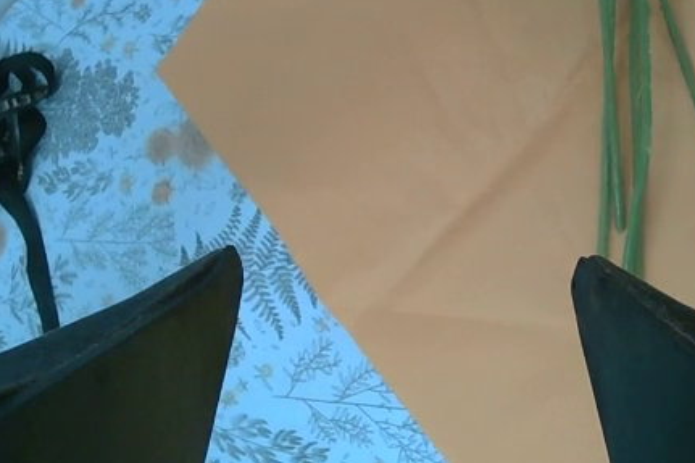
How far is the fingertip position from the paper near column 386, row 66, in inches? Roughly 11.7 in.
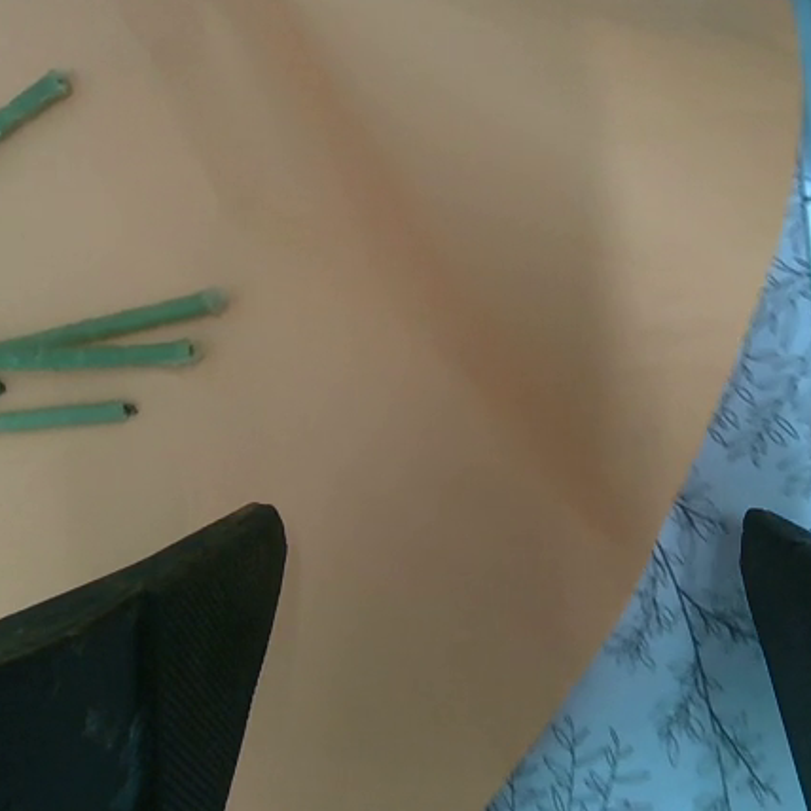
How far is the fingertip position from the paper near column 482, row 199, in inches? Roughly 2.9 in.
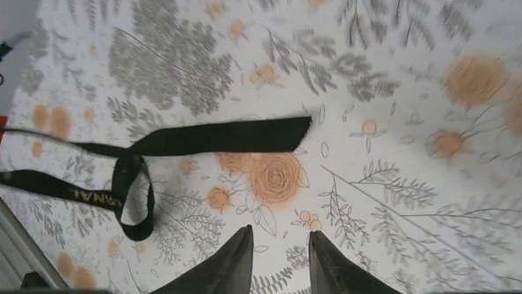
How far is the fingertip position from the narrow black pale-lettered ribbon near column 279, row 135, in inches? Roughly 4.9 in.
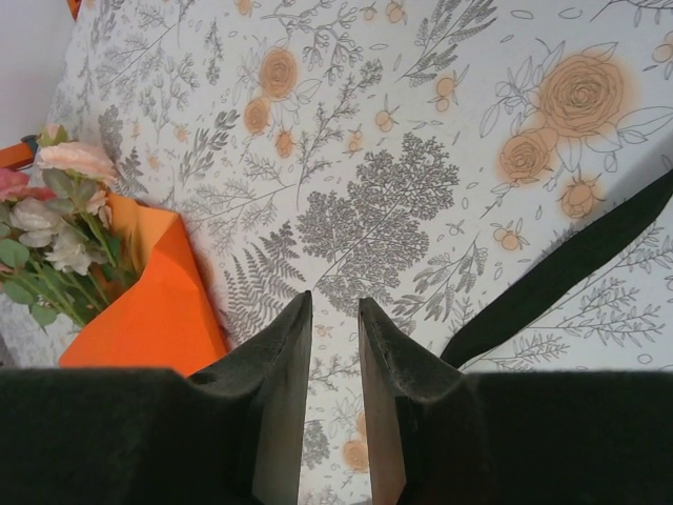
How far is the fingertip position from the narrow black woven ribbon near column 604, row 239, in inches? Roughly 6.8 in.
